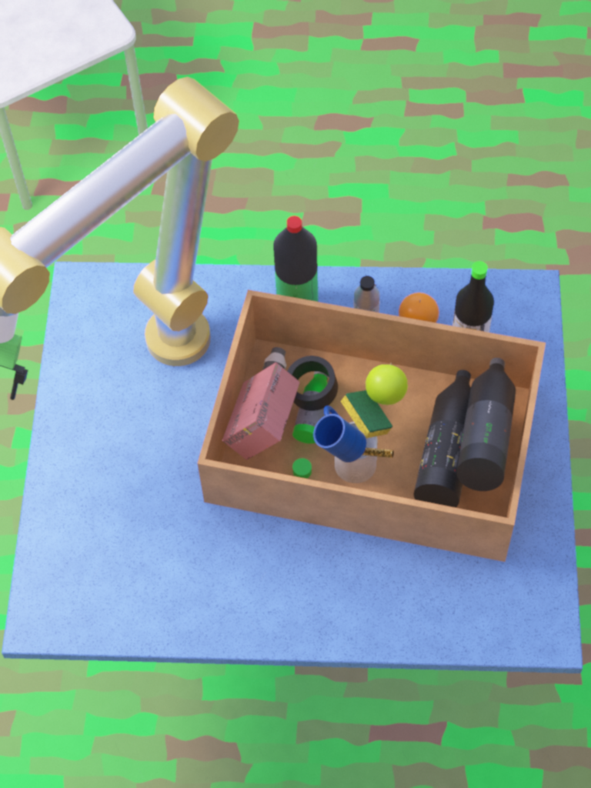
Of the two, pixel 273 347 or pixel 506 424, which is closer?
pixel 506 424

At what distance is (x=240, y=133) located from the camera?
4.38 metres

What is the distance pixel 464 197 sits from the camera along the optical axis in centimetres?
425.4

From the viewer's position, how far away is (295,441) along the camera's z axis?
3.08 m

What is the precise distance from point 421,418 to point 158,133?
32.69 inches

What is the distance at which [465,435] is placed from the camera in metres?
2.86

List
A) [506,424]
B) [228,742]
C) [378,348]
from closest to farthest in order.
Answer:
1. [506,424]
2. [378,348]
3. [228,742]

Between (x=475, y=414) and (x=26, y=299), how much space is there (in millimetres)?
868

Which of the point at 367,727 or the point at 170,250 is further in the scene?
the point at 367,727

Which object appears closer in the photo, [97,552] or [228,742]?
[97,552]

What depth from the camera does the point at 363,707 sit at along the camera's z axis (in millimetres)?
3541

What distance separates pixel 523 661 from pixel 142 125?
6.798ft

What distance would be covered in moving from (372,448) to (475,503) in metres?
0.23

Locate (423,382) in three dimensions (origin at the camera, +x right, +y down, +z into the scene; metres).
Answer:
(0.263, -0.023, 3.138)

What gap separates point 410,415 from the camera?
3.10 m

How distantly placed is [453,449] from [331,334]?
38.2 cm

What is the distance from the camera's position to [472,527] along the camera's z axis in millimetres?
2841

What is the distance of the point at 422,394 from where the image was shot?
3.12 meters

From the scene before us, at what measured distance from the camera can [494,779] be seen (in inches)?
135.88

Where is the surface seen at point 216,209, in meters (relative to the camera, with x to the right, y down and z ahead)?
(-0.220, -0.513, 4.254)

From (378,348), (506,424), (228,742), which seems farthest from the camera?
(228,742)

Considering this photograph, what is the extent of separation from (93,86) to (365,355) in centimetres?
172.8

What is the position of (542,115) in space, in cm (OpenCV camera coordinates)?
(71.2, -80.2, 439.2)
